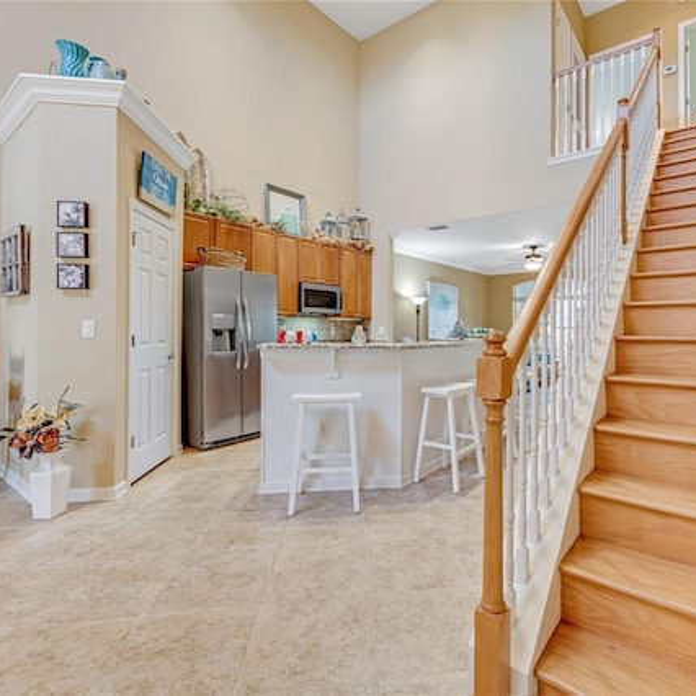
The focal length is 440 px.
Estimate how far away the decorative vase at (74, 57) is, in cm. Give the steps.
Opposite edges: (70, 39), (70, 77)
Physical span: about 25.2 cm
Span in pixels = 77 - 39 = 38 px
Distance from the camera = focal length * physical span / span in pixels = 440 * 25.2 / 38 = 291.8 cm
